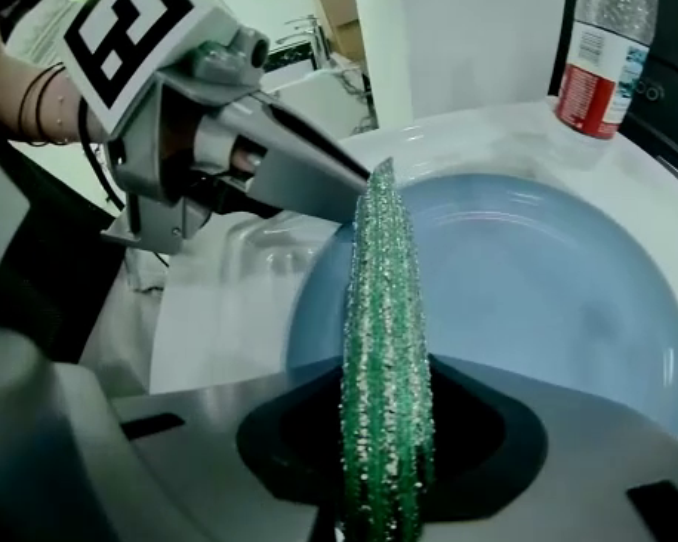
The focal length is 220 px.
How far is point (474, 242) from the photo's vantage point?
14.4 centimetres

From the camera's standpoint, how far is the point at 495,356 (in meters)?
0.109

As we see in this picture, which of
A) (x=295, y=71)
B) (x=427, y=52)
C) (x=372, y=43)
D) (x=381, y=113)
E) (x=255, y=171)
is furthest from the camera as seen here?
(x=295, y=71)

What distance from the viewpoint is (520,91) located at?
186 millimetres

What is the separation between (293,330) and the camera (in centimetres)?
12.4

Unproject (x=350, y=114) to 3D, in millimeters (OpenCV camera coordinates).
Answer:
(11, -373, 465)

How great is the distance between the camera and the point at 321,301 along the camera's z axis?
0.445 ft

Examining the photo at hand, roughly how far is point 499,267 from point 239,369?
20.0 centimetres

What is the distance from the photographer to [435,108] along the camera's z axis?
0.218m

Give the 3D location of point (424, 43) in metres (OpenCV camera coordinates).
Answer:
(0.075, -0.240, 0.153)

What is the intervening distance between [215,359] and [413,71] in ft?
1.093

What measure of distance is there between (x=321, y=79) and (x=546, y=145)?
0.465 meters

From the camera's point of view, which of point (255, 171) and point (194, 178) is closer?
point (255, 171)

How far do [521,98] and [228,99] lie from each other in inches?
14.71

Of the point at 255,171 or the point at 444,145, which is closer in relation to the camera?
the point at 255,171

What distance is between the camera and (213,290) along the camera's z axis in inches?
7.51

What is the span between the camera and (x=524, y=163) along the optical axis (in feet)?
0.486

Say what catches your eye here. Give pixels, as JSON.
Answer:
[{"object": "green scrubber", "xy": [385, 308]}]
